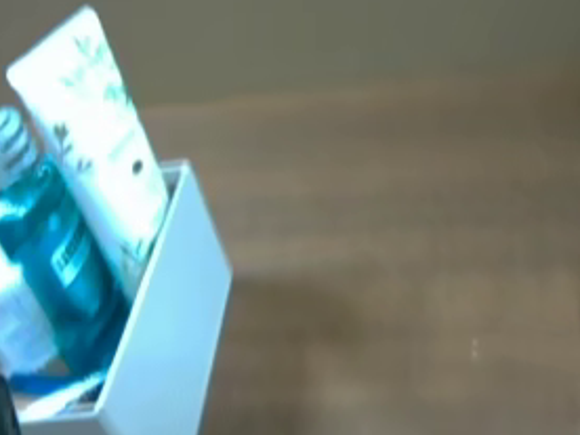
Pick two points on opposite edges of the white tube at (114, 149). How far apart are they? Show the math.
Actual size ≈ 5.2 cm
Edge pixels: (64, 177), (143, 134)
Size in pixels = √((143 − 64)² + (177 − 134)²) = 90 px
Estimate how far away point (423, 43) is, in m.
0.67
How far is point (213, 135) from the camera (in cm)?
66.2
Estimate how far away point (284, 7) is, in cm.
65.8
